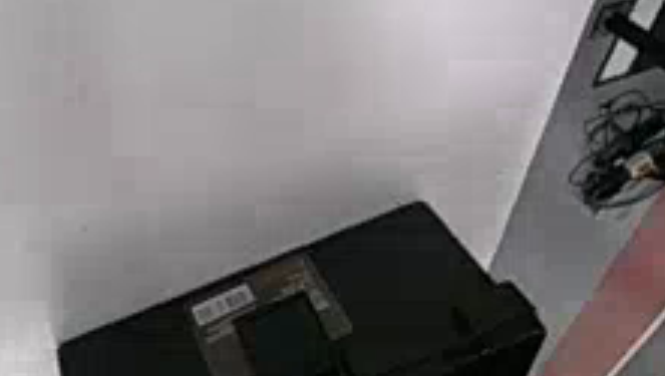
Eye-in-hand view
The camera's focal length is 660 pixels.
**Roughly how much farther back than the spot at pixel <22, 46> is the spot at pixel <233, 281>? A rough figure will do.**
Something like 0.2 meters.

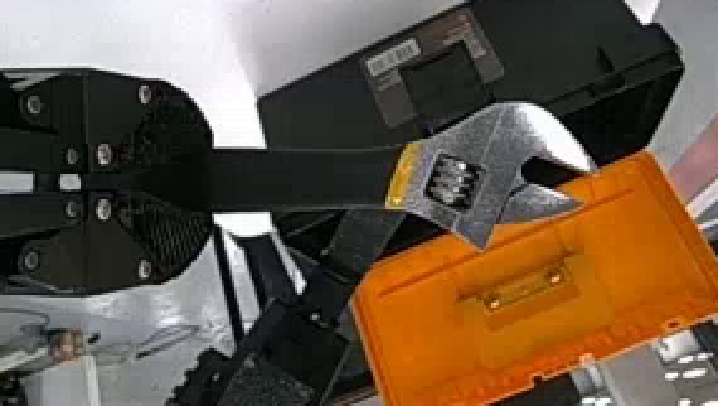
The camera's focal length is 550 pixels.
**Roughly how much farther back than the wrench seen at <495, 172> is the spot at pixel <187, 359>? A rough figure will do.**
Something like 4.3 meters.

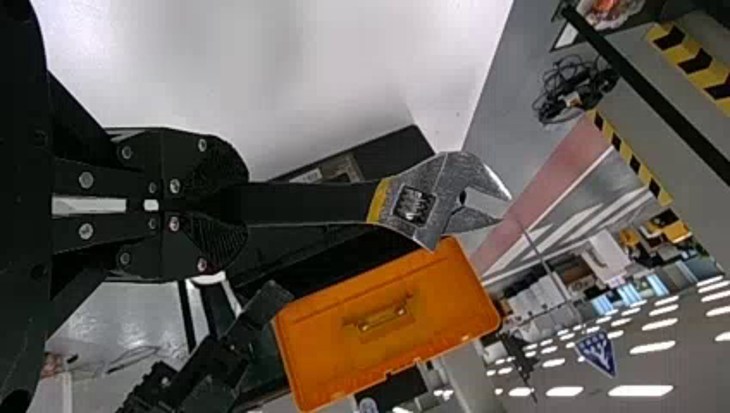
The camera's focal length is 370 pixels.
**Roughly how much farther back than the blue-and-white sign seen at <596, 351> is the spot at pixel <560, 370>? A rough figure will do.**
Something like 2.1 meters.

